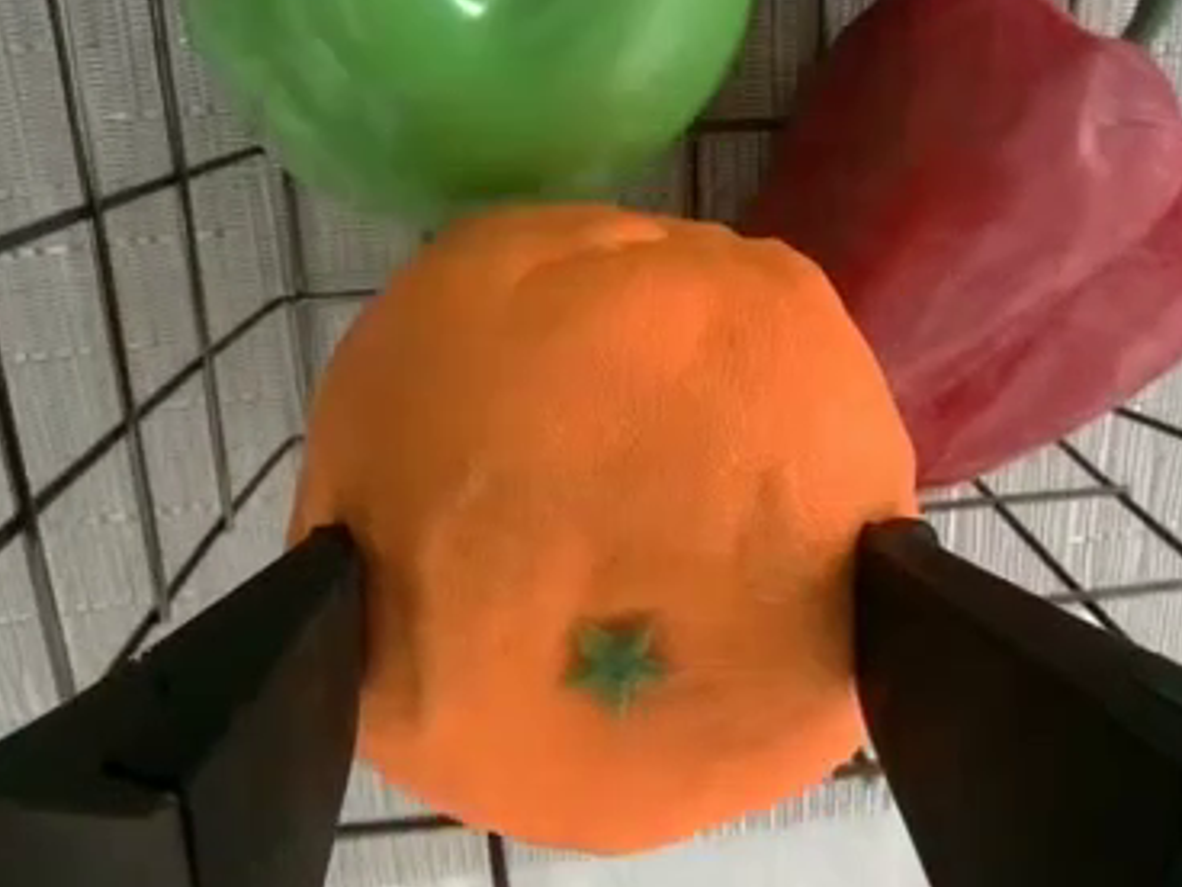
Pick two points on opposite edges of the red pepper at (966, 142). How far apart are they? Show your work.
Physical size ≈ 7.2 cm
Edges: (871, 6), (1139, 391)
Size in the image = √((1139 - 871)² + (391 - 6)²) = 469 px
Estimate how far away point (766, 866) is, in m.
0.261
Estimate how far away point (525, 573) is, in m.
0.096
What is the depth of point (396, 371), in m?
0.101
